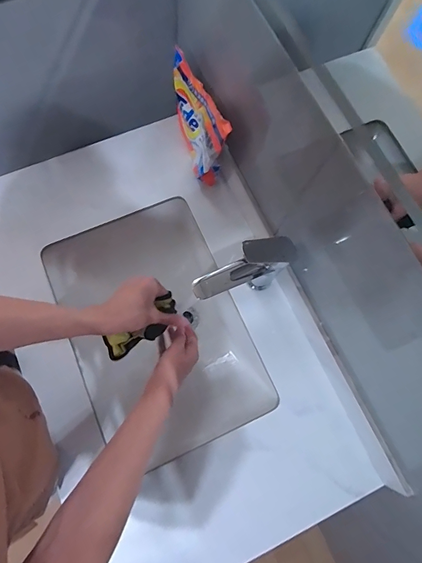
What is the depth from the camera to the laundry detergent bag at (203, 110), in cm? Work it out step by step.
Edges: (175, 48), (216, 178)
Actual size across the line of sight: about 24.9 cm
Apparent size = sqrt((216 - 175)^2 + (178 - 48)^2) = 136 px
Focal length: about 350 px
Distance = focal length * actual size / apparent size = 350 * 24.9 / 136 = 64.1 cm
